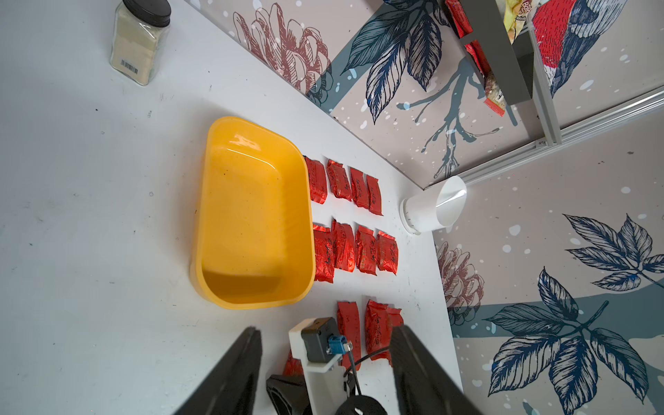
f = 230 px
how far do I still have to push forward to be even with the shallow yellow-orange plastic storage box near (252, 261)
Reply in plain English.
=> Projected onto the approach axis, the distance from the fingertips to the shallow yellow-orange plastic storage box near (252, 261) comes to 210 mm.
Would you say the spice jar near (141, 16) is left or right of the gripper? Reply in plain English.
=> The spice jar near (141, 16) lies to the gripper's left.
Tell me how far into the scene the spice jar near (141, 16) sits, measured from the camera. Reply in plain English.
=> The scene depth at the spice jar near (141, 16) is 252 mm.
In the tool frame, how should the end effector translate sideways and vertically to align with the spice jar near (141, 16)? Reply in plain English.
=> The in-plane displacement from the gripper axis to the spice jar near (141, 16) amounts to 202 mm left and 143 mm up.
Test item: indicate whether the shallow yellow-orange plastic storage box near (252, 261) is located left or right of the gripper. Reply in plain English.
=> To grasp the shallow yellow-orange plastic storage box near (252, 261), the jaws have to slide left.
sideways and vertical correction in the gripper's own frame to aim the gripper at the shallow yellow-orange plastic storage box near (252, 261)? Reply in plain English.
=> In the tool frame, pointing the fingers straight at the shallow yellow-orange plastic storage box near (252, 261) calls for a shift of 112 mm left and 141 mm down.
